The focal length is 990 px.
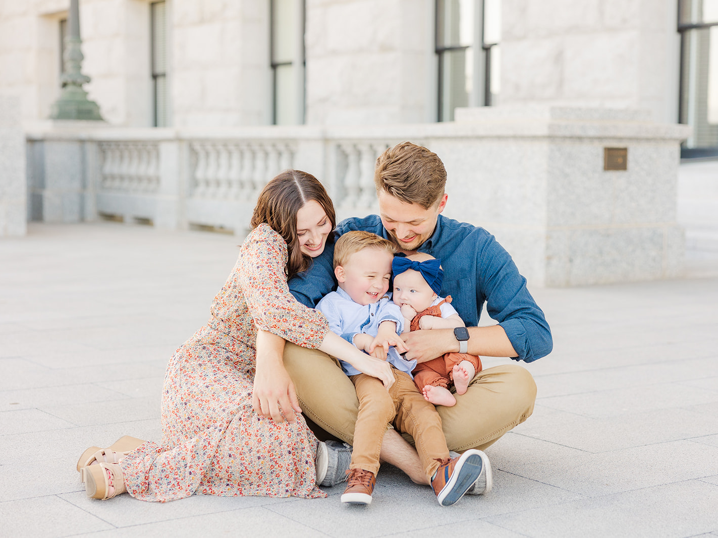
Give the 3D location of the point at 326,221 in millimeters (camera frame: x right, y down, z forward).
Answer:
(-117, -173, 3583)

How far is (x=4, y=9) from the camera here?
23838 mm

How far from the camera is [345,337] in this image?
355cm

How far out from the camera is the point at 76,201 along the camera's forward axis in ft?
51.8

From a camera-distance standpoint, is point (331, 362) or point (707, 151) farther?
point (707, 151)

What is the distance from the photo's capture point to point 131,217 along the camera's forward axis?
15126 mm

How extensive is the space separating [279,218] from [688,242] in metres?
8.53

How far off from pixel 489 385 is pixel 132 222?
12381mm

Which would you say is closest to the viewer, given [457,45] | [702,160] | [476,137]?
[476,137]

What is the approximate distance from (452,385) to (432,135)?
5.90 metres

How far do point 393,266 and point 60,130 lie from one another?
13.4m

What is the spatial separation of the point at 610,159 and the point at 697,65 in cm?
403

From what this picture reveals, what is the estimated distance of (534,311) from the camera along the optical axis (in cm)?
352

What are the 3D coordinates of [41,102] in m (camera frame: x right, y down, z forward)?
(-7.35, -3.85, 22.99)

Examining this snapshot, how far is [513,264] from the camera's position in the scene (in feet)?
11.8

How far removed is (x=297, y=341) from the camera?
3394 millimetres

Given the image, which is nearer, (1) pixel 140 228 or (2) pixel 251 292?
(2) pixel 251 292

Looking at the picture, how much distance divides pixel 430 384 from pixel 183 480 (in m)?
0.91

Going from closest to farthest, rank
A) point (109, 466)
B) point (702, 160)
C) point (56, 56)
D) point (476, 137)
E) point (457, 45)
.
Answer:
1. point (109, 466)
2. point (476, 137)
3. point (702, 160)
4. point (457, 45)
5. point (56, 56)

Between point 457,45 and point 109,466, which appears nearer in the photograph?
point 109,466

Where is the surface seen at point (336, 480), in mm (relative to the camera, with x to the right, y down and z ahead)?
(-77, 731, 3430)

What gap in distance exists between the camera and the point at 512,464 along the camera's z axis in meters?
3.71

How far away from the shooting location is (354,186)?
1104cm
